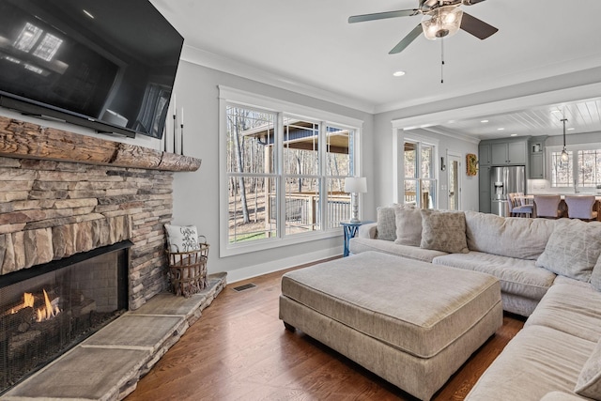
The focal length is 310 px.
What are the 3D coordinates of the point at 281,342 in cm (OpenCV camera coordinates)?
(-14, 105, 228)

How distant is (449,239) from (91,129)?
134 inches

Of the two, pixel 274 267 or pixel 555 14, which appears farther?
pixel 274 267

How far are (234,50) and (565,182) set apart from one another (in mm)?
9058

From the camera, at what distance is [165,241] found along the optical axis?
2.98 meters

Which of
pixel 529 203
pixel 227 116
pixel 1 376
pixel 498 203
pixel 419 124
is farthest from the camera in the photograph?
pixel 498 203

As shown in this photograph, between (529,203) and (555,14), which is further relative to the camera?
(529,203)

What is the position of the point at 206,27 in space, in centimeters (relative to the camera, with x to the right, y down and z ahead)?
(-88, -160, 285)

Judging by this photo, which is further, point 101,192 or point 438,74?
point 438,74

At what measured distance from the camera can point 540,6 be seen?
8.28ft

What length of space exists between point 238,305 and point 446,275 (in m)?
1.87

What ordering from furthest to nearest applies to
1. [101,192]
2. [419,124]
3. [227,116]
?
[419,124], [227,116], [101,192]

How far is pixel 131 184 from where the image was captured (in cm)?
255

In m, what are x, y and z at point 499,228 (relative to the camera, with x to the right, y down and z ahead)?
(2.03, 0.29, 3.14)

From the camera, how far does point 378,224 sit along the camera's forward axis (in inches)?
159

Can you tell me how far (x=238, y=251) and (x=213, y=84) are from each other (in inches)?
77.5

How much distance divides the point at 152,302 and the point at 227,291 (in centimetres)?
88

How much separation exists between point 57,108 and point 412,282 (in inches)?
96.6

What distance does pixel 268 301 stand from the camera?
121 inches

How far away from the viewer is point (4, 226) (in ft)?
5.13

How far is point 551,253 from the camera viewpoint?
256cm

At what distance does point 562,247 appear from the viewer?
2.49 m

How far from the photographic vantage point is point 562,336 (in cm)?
147
